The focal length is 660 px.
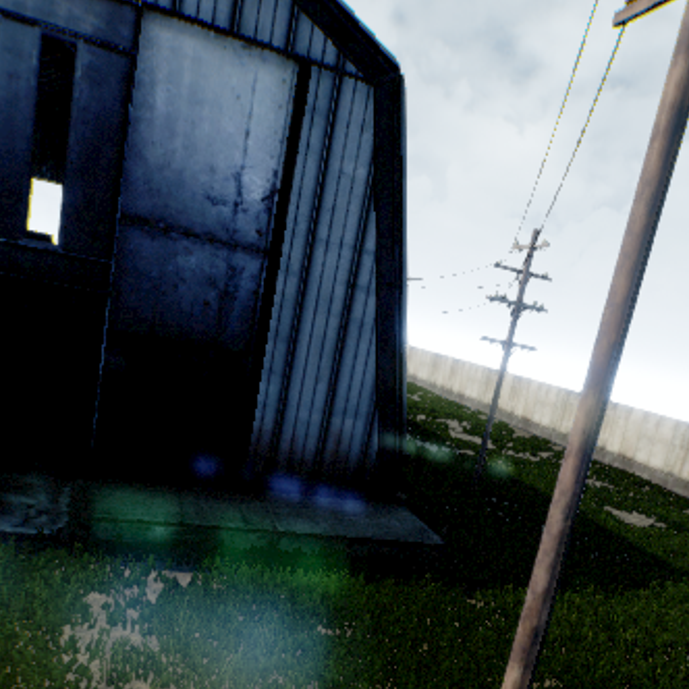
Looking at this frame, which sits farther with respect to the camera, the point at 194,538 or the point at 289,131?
the point at 289,131

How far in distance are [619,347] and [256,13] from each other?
14.7 m

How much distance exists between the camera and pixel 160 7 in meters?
16.4

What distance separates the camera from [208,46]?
16.7 m

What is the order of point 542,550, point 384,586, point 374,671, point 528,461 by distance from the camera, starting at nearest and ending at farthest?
1. point 542,550
2. point 374,671
3. point 384,586
4. point 528,461

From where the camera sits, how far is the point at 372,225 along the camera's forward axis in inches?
715

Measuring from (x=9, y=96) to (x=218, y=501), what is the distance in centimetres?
977

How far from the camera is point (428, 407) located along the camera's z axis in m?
49.1

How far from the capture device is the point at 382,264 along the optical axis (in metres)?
18.3

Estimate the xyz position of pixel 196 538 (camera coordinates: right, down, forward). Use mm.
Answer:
(-3235, 4291, 14109)

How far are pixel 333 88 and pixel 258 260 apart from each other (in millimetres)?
4481

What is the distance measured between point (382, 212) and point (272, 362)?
15.8ft

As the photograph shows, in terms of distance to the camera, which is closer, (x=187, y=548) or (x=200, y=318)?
(x=187, y=548)

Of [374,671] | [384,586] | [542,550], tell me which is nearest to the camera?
[542,550]

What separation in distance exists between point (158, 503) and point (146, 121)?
28.5ft

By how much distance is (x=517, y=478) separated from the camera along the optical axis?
28000mm

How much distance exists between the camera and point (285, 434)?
1799 cm

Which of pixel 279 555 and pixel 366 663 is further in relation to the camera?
pixel 279 555

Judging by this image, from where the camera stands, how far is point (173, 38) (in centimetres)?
1653

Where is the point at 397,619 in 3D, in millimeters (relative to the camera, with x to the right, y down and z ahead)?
(1040, 5433, 12278)

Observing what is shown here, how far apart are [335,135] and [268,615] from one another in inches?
467

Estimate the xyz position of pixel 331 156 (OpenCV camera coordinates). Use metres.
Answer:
(-0.29, -4.46, 17.72)

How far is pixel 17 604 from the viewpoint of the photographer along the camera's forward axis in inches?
400
